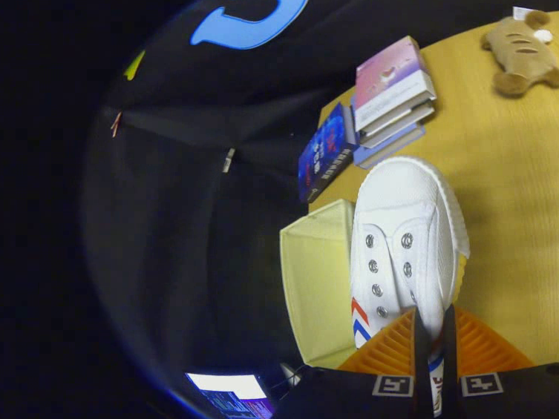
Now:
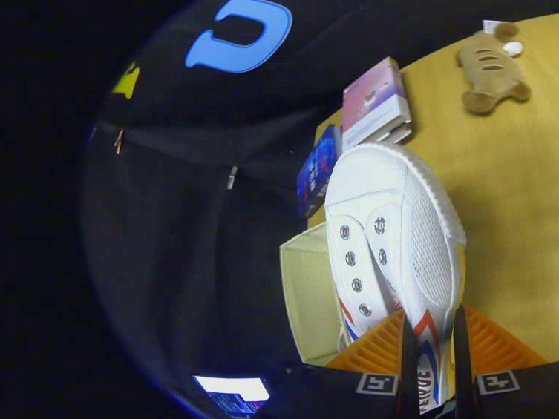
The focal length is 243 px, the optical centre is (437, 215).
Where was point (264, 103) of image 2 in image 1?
[270, 81]
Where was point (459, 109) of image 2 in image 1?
[487, 91]
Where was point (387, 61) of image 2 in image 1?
[407, 40]
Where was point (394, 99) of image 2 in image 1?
[418, 74]
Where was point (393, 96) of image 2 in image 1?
[416, 71]
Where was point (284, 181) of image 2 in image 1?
[285, 164]
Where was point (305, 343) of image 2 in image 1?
[307, 340]
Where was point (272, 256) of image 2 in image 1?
[271, 242]
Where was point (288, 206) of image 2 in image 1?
[289, 190]
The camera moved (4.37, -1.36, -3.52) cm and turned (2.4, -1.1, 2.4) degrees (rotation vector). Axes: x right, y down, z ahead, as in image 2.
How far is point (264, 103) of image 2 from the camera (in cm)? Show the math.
In image 1: (270, 81)
Lens distortion: too large to triangulate
Estimated depth ≈ 64.7 cm
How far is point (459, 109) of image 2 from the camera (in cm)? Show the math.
In image 1: (487, 91)
Lens distortion: too large to triangulate
Estimated depth ≈ 43.9 cm
